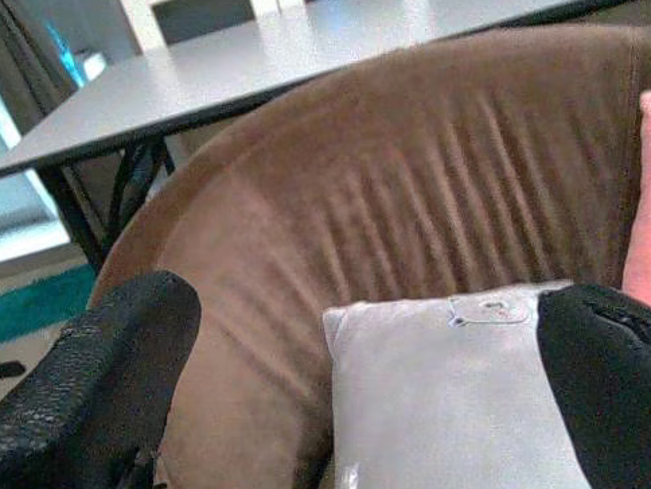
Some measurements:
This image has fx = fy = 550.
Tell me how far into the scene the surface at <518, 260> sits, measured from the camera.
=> 64.9 centimetres from the camera.
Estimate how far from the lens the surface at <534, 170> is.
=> It's roughly 62.9 centimetres from the lens.
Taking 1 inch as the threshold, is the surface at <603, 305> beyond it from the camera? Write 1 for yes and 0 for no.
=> 1
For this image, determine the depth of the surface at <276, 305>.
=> It's roughly 59.3 centimetres from the lens.
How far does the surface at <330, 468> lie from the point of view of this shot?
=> Roughly 62.7 centimetres from the viewpoint.
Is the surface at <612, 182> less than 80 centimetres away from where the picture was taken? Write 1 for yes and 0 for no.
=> 1
